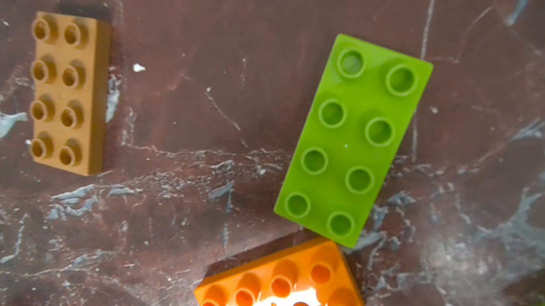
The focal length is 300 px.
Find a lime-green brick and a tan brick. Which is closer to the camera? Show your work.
Lime-green brick: at (354, 139), depth ≈ 10.3 cm
Tan brick: at (69, 93), depth ≈ 13.3 cm
Depths: 10.3 < 13.3
Answer: lime-green brick
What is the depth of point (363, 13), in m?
0.107
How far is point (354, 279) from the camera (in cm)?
12.2
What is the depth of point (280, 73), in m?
0.118
